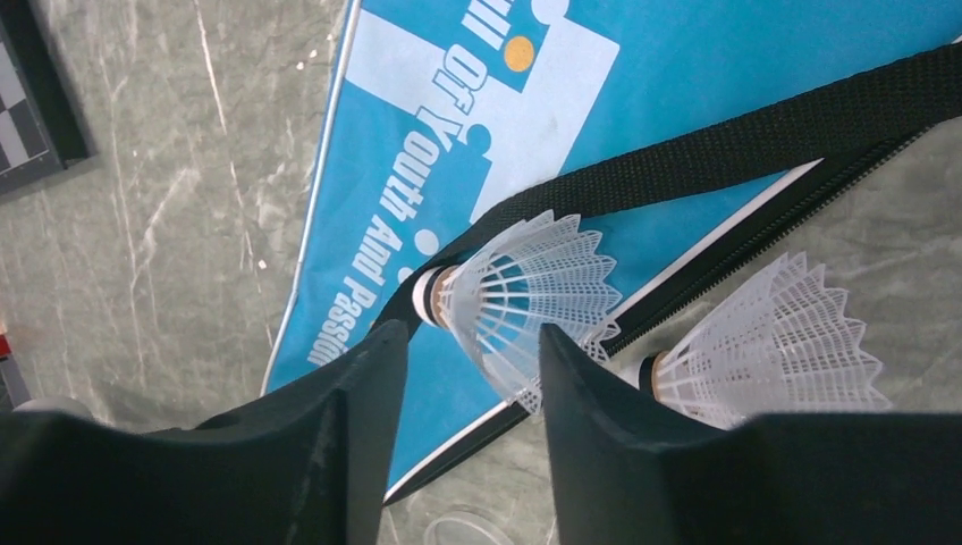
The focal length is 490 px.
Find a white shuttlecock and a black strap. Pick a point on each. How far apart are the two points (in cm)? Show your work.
White shuttlecock: pixel (529, 284), depth ≈ 18.3 cm
Black strap: pixel (876, 107), depth ≈ 12.4 cm
Difference across the image ≈ 9.6 cm
Depth difference = 18.3 - 12.4 = 5.9 cm
Total distance = √(difference across the image² + depth difference²) = √(9.6² + 5.9²) = 11.3 cm
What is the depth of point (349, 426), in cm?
9.0
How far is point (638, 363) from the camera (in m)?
0.19
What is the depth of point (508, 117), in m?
0.18
